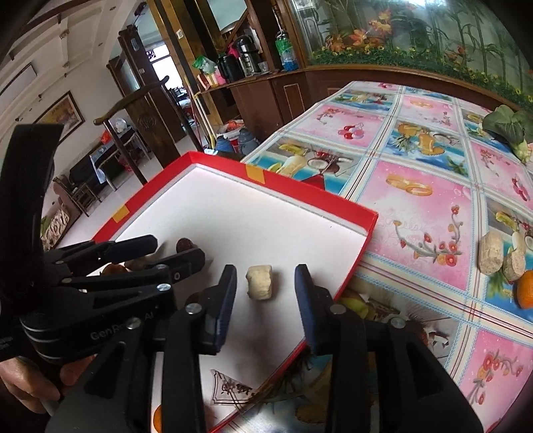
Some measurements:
Lengthwise, the pale beige fruit chunk near (260, 281) comes in at around 0.023 meters.
The width of the pale beige fruit chunk near (260, 281) is 0.016 meters.
Of the two, the patterned tablecloth near (430, 187) and the pale beige fruit chunk near (260, 281), the farther is the patterned tablecloth.
Measured from the camera, the date near (184, 244) is 0.164 meters away.
